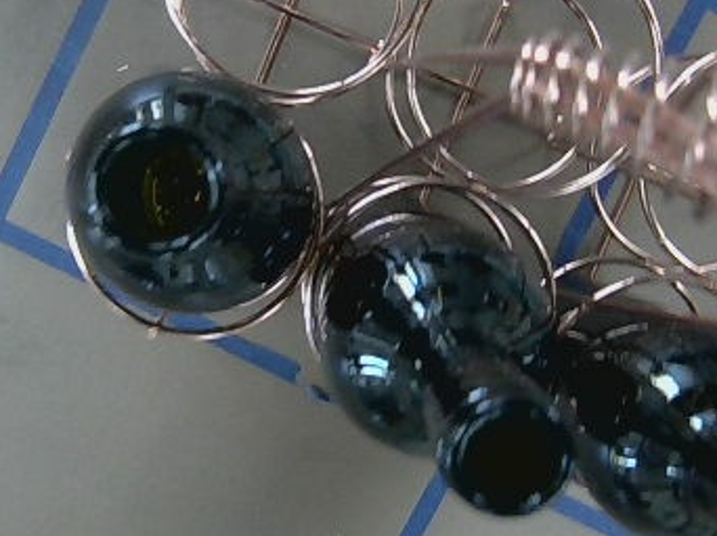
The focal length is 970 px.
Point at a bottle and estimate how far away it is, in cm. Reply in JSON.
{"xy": [191, 191], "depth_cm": 26.2}
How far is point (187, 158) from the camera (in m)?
0.26
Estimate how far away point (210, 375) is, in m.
0.45
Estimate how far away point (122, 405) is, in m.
0.45
